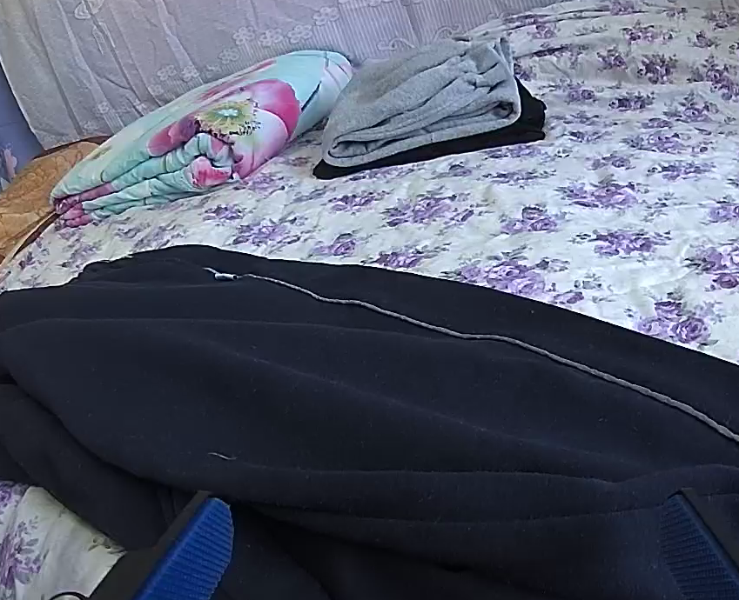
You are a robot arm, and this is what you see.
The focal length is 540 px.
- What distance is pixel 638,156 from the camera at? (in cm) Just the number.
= 48.7
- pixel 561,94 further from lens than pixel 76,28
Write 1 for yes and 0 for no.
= 0
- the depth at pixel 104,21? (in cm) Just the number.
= 101.9
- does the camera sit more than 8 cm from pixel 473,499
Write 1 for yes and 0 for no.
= 1
